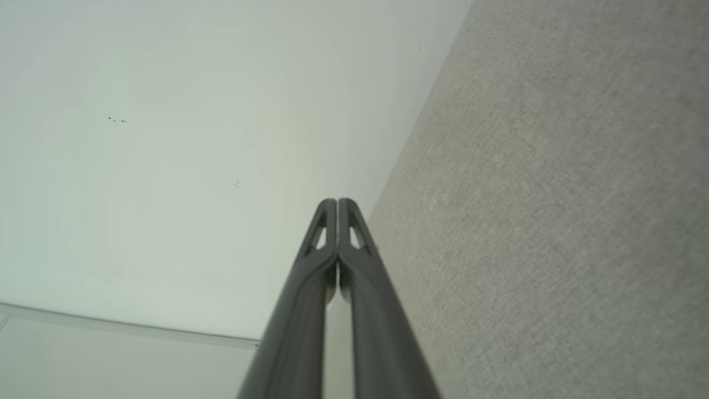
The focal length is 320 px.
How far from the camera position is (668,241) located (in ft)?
0.414

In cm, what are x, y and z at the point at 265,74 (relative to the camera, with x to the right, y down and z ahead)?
(-16.2, -22.7, 55.6)

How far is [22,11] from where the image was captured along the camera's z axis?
45.3 cm

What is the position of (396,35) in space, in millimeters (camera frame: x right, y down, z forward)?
(72, -284, 540)

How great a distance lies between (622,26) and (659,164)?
78 millimetres

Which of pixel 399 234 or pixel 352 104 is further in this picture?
pixel 352 104

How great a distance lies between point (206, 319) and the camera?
0.933 meters

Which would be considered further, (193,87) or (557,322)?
(193,87)

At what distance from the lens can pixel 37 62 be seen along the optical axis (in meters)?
0.499

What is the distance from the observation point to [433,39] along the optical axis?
0.547 m

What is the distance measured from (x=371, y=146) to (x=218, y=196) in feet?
1.181

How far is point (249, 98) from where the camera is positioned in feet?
1.896

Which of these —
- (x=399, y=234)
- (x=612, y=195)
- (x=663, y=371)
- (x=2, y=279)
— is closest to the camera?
(x=663, y=371)

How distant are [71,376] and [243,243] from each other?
531mm

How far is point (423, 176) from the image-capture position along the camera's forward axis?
0.333 meters

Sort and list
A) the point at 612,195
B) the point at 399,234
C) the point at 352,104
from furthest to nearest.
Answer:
the point at 352,104 → the point at 399,234 → the point at 612,195

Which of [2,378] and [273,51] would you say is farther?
[2,378]

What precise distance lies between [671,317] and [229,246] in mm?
793

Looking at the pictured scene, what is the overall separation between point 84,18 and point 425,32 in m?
0.575

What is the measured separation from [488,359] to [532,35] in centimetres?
21.7

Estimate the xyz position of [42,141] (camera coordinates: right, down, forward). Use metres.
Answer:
(-0.636, -0.119, 0.581)

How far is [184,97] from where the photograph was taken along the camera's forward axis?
56.4 centimetres

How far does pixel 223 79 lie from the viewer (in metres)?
0.554
